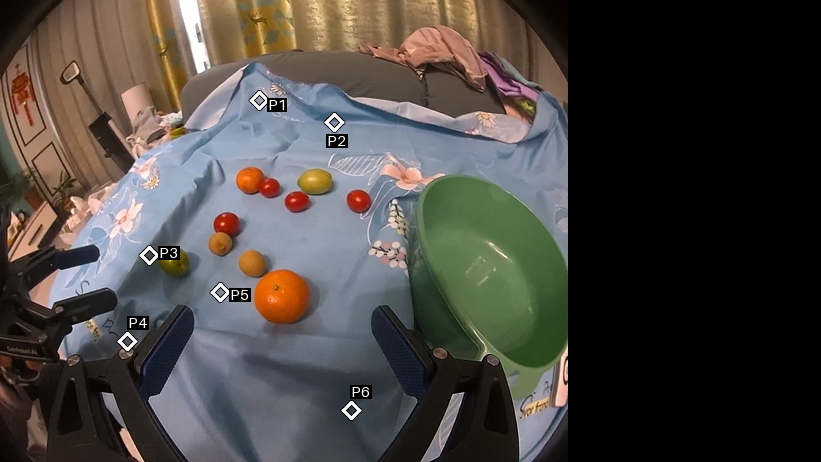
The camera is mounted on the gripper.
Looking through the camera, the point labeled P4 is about 16 centimeters away.
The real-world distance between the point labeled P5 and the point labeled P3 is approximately 10 centimeters.
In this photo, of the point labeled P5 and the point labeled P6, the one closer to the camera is the point labeled P6.
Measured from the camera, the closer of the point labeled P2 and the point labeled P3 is the point labeled P3.
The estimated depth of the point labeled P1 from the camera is 50 centimeters.
